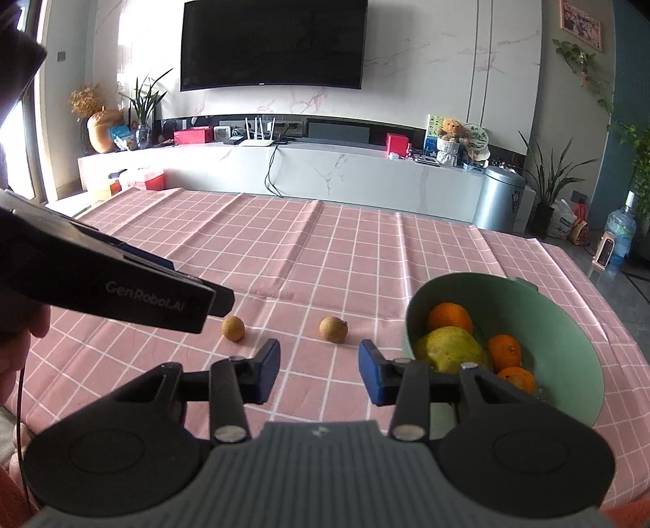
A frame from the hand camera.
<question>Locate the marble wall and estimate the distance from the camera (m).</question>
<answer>x=427, y=61, 1.42 m</answer>
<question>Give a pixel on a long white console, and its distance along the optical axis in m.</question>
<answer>x=333, y=171, 1.67 m</answer>
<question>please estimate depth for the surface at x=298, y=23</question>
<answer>Approximately 1.31 m.</answer>
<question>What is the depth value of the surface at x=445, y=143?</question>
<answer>About 1.58 m from the camera.</answer>
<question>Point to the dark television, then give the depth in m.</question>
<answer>x=271, y=43, 1.40 m</answer>
